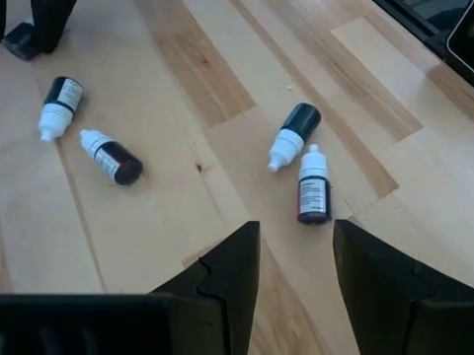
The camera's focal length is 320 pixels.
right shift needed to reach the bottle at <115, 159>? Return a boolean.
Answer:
false
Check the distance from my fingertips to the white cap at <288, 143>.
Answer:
roughly 0.092 metres
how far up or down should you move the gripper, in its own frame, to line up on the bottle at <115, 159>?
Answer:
up by 0.003 metres
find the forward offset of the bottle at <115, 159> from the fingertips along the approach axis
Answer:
roughly 0.084 metres
